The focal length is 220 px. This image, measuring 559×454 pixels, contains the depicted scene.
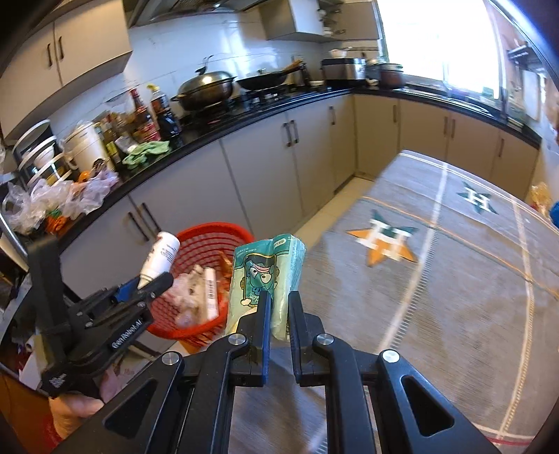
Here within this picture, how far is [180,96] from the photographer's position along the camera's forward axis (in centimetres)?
74.4

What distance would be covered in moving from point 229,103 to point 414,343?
111.6cm

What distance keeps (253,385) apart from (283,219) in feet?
3.833

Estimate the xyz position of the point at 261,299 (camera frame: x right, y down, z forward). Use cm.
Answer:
(-0.7, 3.0, 10.7)

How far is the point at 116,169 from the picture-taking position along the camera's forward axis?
0.649 metres

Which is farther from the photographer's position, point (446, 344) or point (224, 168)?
point (224, 168)

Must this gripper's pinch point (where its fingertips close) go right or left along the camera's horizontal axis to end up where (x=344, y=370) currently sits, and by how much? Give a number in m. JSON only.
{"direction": "right", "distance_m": 0.021}

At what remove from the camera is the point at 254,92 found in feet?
3.572

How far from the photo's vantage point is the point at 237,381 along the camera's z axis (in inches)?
2.46

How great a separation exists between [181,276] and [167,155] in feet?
1.593

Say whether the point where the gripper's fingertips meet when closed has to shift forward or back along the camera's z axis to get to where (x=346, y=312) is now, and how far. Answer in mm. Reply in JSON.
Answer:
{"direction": "forward", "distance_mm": 75}

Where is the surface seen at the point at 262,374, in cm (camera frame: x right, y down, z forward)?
(-0.4, 4.5, 6.3)

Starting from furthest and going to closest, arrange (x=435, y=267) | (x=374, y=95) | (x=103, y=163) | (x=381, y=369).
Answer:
1. (x=374, y=95)
2. (x=103, y=163)
3. (x=435, y=267)
4. (x=381, y=369)

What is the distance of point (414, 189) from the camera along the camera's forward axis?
1.083 feet

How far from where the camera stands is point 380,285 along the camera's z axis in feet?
0.715

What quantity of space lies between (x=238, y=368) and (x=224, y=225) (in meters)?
0.296

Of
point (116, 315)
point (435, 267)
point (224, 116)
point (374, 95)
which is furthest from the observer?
point (374, 95)

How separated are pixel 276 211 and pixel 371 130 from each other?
0.993 metres

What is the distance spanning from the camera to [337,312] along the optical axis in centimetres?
20.7

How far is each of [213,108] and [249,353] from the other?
114.3 centimetres

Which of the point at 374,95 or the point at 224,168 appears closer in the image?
the point at 224,168

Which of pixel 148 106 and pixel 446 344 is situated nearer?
pixel 446 344

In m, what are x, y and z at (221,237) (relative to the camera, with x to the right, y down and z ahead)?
(-0.093, -0.006, 0.359)

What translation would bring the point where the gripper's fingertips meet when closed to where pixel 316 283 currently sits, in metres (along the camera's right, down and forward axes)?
(0.045, 0.012, 0.105)

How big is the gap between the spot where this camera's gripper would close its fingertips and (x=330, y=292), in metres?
0.114

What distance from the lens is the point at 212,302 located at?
12.27 inches

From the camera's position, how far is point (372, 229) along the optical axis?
0.280 meters
